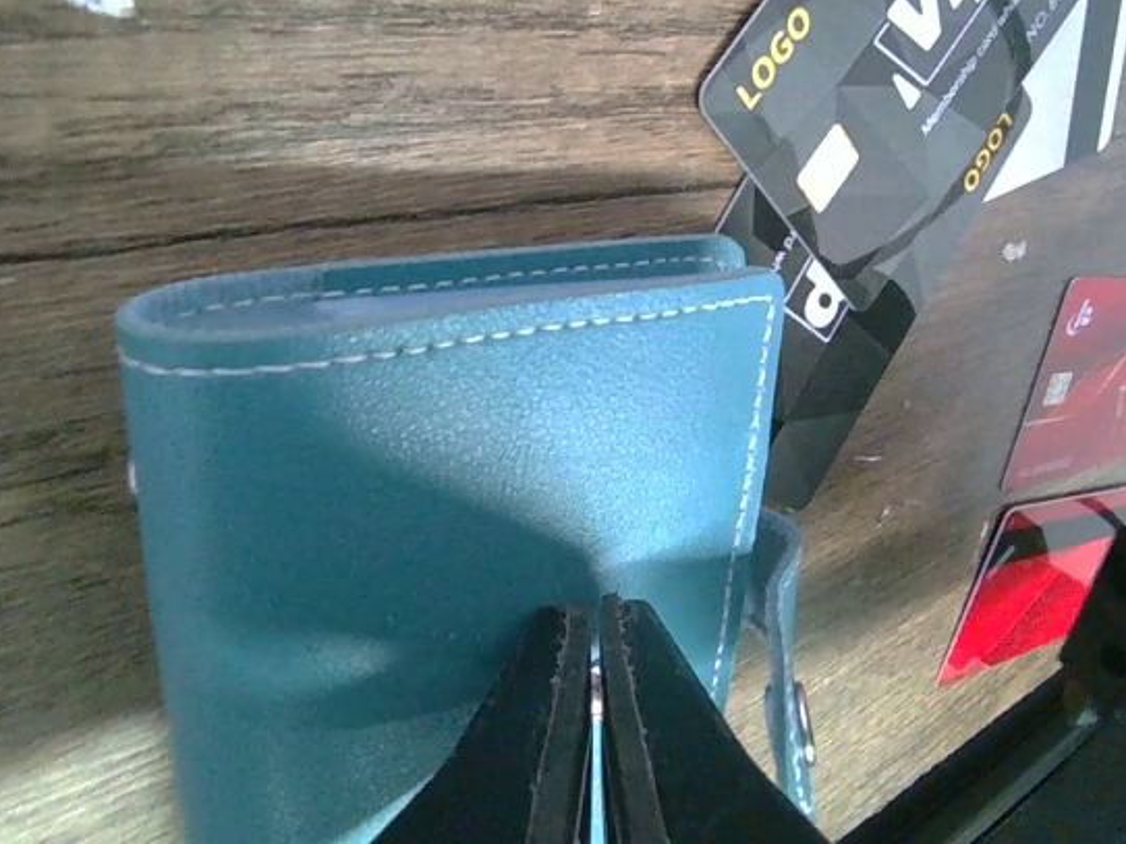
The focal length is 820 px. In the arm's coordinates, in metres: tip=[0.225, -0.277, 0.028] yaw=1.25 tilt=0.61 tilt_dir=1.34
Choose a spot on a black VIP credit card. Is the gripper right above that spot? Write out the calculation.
Black VIP credit card: pixel (936, 50)
Spot straight below the gripper: (504, 556)
Error right in the image: about 0.080 m
Error up in the image: about 0.064 m
Image right, in the arm's axes = (cos(yaw), sin(yaw)) = (cos(1.25), sin(1.25)) = (0.315, 0.949)
Image up, in the arm's axes = (-sin(yaw), cos(yaw)) = (-0.949, 0.315)
Move = error right * image right + error up * image up = 0.080 * (0.315, 0.949) + 0.064 * (-0.949, 0.315) = (-0.036, 0.096) m
New position = tip + move = (0.225, -0.277) + (-0.036, 0.096) = (0.189, -0.181) m
Distance to move = sqrt((-0.036)^2 + 0.096^2) = 0.103 m
Lined up (within 0.02 m)? 0.103 >= 0.02, so no
